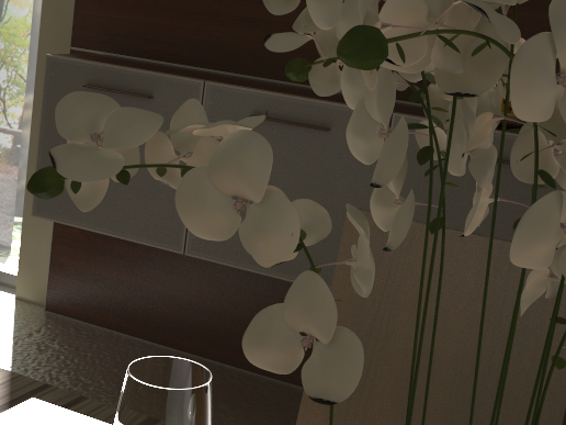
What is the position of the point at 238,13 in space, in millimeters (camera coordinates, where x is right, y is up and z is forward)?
(-154, 686, 3329)

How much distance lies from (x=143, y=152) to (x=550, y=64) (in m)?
2.91

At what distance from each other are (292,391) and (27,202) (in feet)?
4.31

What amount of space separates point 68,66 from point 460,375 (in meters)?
2.22

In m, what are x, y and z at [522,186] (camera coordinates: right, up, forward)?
(0.66, 0.07, 2.70)

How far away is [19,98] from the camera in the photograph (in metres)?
3.94

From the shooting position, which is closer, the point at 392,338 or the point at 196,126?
the point at 196,126

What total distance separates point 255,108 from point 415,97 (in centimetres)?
262

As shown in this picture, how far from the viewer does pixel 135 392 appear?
688 millimetres

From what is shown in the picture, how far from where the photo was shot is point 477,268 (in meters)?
1.37

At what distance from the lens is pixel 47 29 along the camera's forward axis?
12.1ft

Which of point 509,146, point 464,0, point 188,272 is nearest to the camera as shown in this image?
point 464,0

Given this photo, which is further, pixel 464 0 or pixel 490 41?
pixel 490 41

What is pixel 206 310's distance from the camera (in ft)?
11.6

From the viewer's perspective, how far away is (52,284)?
3.80 m

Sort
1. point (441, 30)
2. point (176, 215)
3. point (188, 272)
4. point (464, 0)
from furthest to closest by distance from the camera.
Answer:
1. point (188, 272)
2. point (176, 215)
3. point (441, 30)
4. point (464, 0)

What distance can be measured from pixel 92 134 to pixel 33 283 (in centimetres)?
367

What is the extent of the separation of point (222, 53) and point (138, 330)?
3.58 feet

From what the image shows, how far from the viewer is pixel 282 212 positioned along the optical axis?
1.12 feet

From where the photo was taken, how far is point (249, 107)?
9.80ft

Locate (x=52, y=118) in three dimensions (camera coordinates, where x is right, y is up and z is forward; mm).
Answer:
(-788, 322, 3280)

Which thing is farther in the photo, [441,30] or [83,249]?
[83,249]

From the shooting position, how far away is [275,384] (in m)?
3.43
